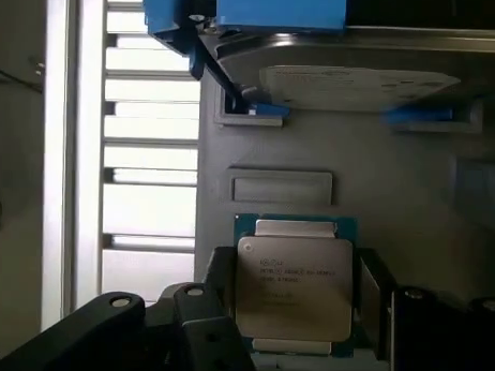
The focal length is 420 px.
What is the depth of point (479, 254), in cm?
23.0
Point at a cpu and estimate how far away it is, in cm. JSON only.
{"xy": [294, 293], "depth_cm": 13.8}
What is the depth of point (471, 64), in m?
0.106
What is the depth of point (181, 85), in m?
0.250
